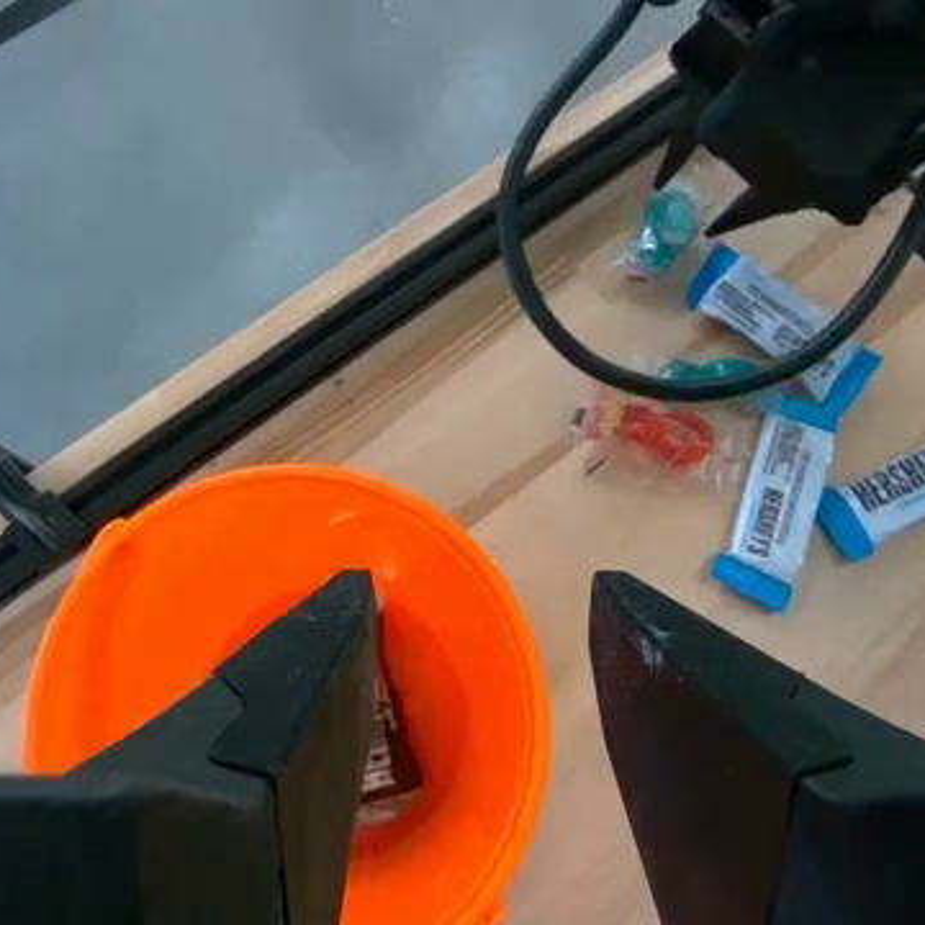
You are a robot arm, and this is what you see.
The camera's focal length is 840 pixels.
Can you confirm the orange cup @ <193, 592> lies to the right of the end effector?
no

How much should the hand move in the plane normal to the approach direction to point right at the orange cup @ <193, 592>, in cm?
The alignment correction needed for the orange cup @ <193, 592> in the gripper's own frame is 8 centimeters left and 8 centimeters down.

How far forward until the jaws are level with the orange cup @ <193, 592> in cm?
Measured along the approach axis, the fingertips are short of the orange cup @ <193, 592> by 15 centimeters.

